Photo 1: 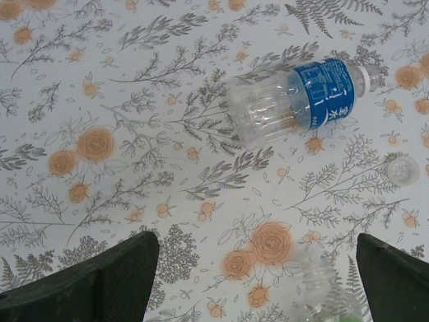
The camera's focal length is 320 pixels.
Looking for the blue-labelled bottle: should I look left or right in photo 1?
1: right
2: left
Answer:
1: right
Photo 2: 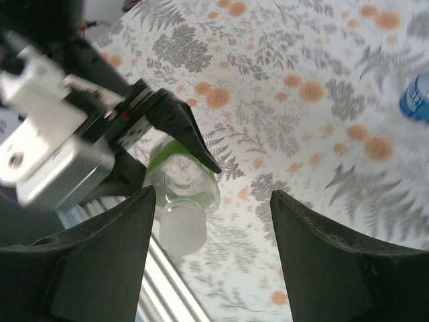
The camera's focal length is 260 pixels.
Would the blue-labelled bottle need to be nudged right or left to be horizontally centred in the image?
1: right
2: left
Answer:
2: left
